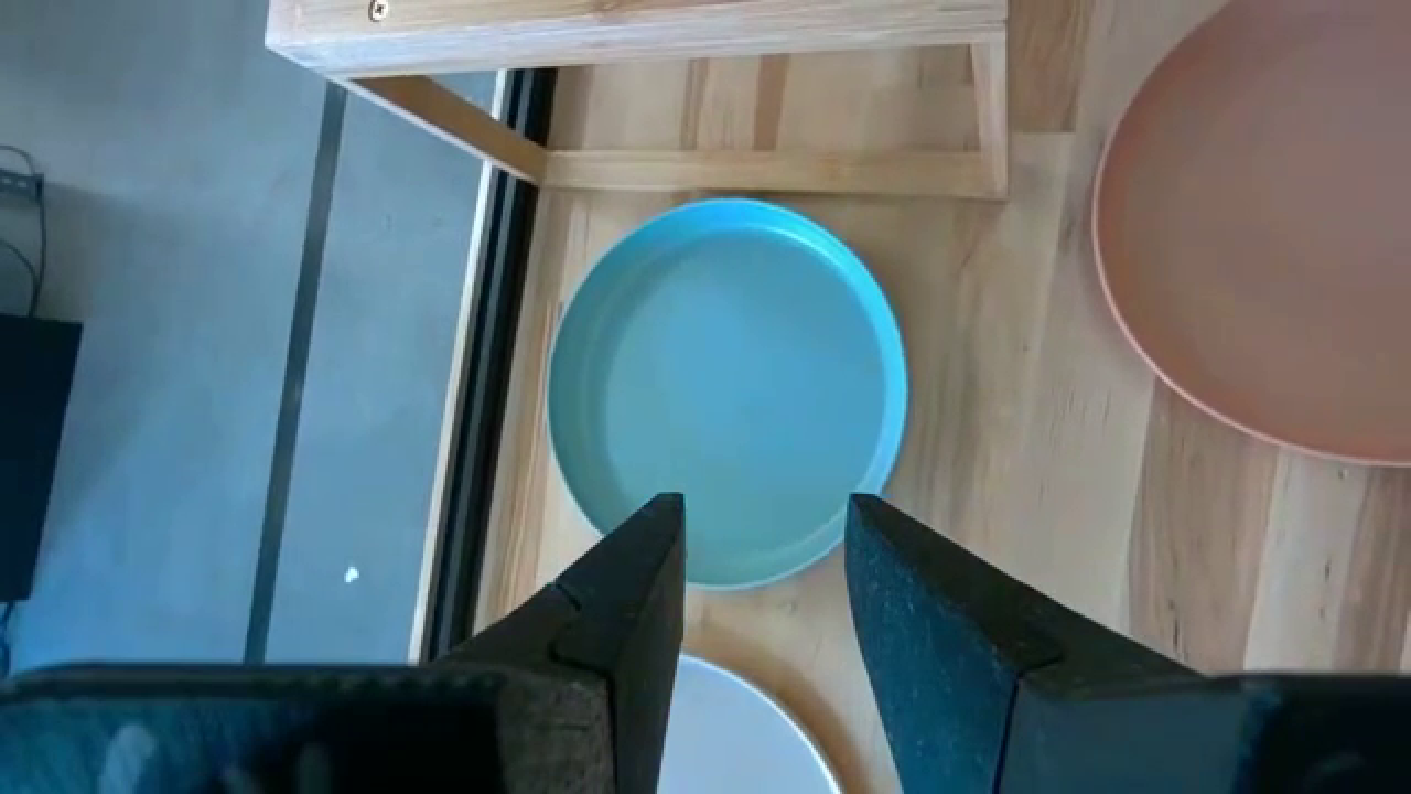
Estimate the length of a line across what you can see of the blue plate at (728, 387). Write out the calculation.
True span ≈ 18.6 cm
Edge pixels: (572, 300), (888, 481)
Span in the image = √((888 - 572)² + (481 - 300)²) = 364 px
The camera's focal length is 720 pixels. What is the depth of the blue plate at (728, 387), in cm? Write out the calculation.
Distance from the camera = focal length · true span / span in the image = 720 · 18.6 / 364 = 36.8 cm
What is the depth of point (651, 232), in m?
0.364
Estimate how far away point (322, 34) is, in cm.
24.6
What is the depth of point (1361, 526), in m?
0.258
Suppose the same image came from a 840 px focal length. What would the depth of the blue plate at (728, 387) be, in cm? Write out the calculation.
Distance from the camera = focal length · true span / span in the image = 840 · 18.6 / 364 = 42.9 cm
